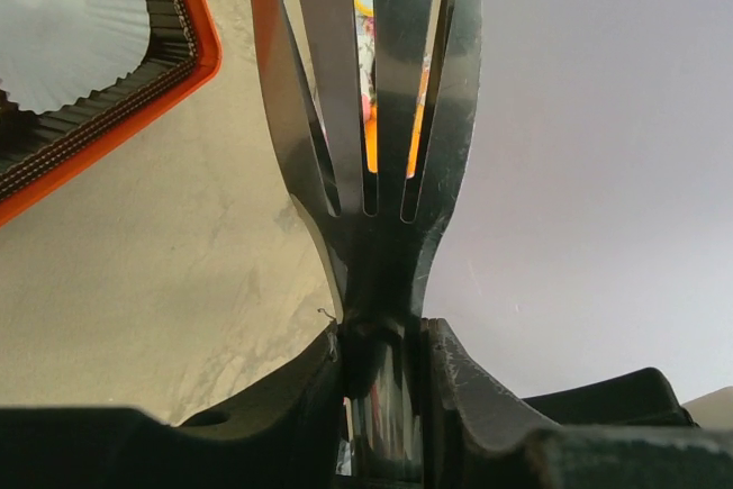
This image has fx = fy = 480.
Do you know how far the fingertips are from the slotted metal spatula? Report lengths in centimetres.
Approximately 4.9 cm.

